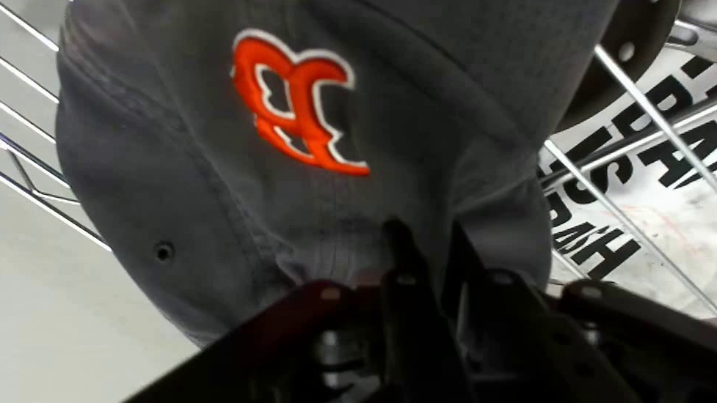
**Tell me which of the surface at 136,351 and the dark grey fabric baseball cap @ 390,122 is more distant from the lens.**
surface at 136,351

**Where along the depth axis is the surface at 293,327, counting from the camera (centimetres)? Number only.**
11

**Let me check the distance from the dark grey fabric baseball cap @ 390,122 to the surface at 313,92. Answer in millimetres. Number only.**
22

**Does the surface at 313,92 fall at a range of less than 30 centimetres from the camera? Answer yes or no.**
yes

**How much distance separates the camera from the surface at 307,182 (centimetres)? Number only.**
16

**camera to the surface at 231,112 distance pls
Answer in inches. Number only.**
6

